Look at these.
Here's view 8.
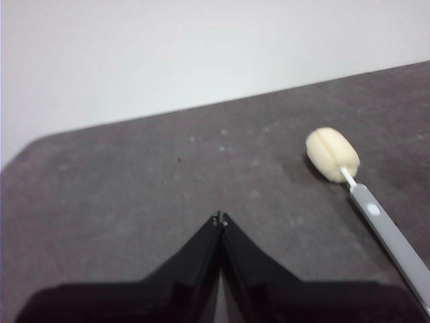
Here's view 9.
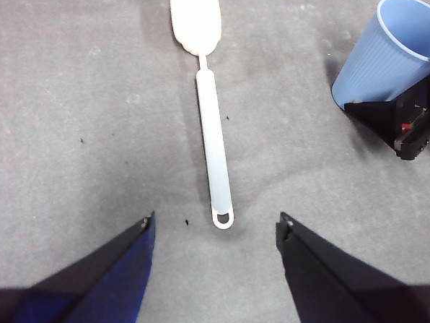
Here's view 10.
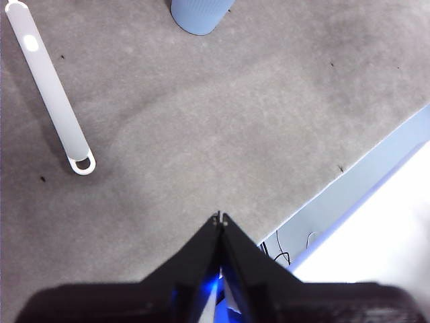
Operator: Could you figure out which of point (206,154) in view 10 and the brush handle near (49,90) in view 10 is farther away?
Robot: Point (206,154) in view 10 sits farther back.
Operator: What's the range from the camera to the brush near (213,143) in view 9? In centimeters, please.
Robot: The brush near (213,143) in view 9 sits about 31.1 cm away.
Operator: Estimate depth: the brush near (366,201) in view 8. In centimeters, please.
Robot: The depth is 32.0 cm.
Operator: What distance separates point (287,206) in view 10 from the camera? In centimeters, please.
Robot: Depth: 33.3 cm.
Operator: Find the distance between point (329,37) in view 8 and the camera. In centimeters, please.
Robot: Somewhere near 69.7 cm.
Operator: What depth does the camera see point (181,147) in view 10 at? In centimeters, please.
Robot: 30.6 cm from the camera.
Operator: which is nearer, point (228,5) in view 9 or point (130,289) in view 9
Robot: Point (130,289) in view 9 is closer.
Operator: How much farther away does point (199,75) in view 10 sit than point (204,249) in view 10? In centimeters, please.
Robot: by 24.8 cm
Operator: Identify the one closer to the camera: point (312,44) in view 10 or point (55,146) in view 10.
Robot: That would be point (55,146) in view 10.
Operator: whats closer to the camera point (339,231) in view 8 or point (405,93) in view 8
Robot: That's point (339,231) in view 8.
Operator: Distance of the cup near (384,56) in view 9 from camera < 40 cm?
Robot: Yes
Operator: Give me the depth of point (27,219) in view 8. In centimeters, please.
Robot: 42.0 cm or so.
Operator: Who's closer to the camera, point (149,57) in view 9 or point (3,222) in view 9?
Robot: Should be point (3,222) in view 9.
